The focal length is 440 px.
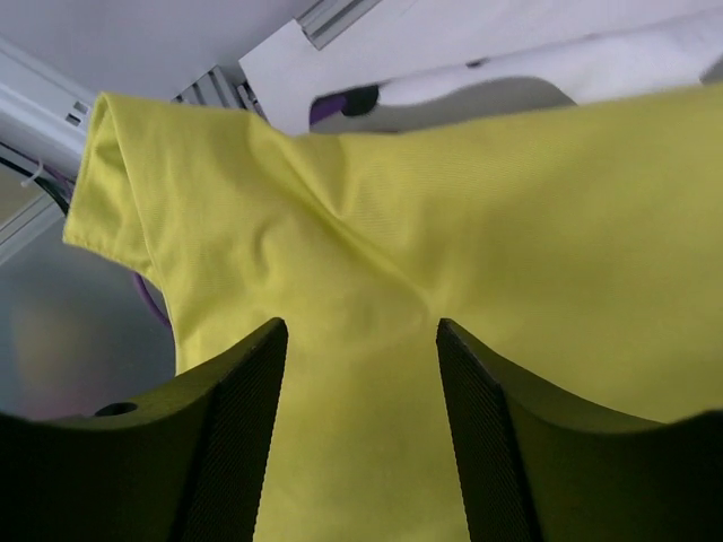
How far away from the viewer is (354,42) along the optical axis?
546mm

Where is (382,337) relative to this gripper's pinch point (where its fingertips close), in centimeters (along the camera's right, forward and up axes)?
(0.8, 5.3, -1.2)

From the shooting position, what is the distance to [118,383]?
0.491 meters

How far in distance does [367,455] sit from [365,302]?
0.066 m

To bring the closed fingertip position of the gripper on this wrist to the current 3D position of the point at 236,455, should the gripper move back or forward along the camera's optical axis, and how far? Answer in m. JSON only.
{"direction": "back", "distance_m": 0.055}

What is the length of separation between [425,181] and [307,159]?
0.176ft

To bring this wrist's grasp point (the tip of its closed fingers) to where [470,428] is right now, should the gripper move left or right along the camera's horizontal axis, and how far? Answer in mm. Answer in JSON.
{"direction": "right", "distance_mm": 26}

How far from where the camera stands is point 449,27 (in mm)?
496

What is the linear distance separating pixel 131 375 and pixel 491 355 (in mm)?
487

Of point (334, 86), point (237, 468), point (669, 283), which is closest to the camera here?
point (237, 468)

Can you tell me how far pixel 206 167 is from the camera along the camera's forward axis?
0.184 m

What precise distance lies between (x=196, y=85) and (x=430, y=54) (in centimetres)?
35.2

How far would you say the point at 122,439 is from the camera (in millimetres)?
51

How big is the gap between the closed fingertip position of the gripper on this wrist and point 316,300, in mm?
53

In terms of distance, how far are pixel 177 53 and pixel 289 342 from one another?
562 mm

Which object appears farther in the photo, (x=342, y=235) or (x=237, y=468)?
(x=342, y=235)

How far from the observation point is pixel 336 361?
7.79 inches

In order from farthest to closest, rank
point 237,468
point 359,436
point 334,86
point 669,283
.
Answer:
1. point 334,86
2. point 359,436
3. point 669,283
4. point 237,468

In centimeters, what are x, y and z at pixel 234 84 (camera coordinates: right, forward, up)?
(-18.9, 62.9, 27.2)

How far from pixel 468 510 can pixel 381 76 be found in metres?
0.492

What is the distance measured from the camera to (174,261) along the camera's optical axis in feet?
0.620

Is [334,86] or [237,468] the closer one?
[237,468]

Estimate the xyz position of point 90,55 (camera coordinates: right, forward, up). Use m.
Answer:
(-0.347, 0.550, 0.275)

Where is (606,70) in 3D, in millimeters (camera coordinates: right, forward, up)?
(105, 191, 89)

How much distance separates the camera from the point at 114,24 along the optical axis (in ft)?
1.754

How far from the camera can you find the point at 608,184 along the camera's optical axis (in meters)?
0.162

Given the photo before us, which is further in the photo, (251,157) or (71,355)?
(71,355)
